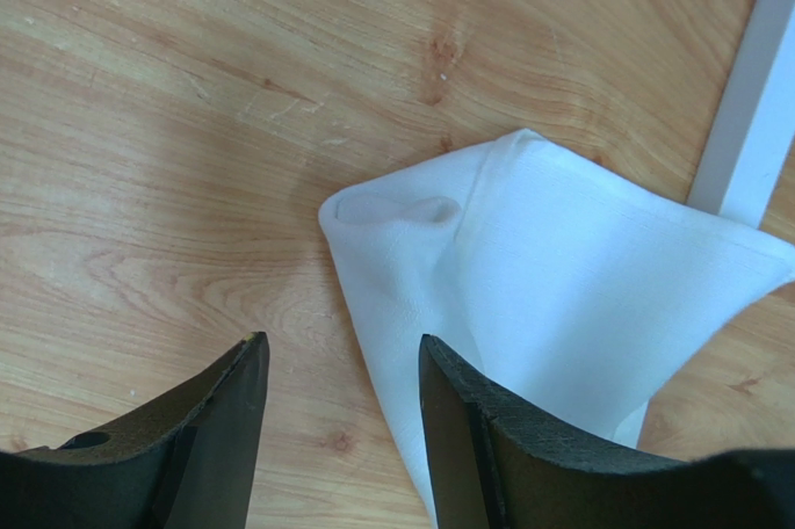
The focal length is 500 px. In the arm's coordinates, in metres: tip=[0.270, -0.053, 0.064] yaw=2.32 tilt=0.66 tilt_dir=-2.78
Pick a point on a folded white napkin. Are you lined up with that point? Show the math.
Folded white napkin: at (565, 280)
Spot straight below the gripper: (301, 287)
Gap right in the image: about 0.125 m
Gap up in the image: about -0.003 m
Image right, in the arm's axes = (cos(yaw), sin(yaw)) = (cos(2.32), sin(2.32)) = (-0.681, 0.732)
Image up, in the arm's axes = (-sin(yaw), cos(yaw)) = (-0.732, -0.681)
Move = gap right * image right + gap up * image up = 0.125 * (-0.681, 0.732) + (-0.003) * (-0.732, -0.681) = (-0.083, 0.094) m
Goal = tip + move = (0.270, -0.053) + (-0.083, 0.094) = (0.187, 0.041) m
Distance to move = sqrt((-0.083)^2 + 0.094^2) = 0.125 m
Lined up (within 0.02 m)? 0.125 >= 0.02, so no
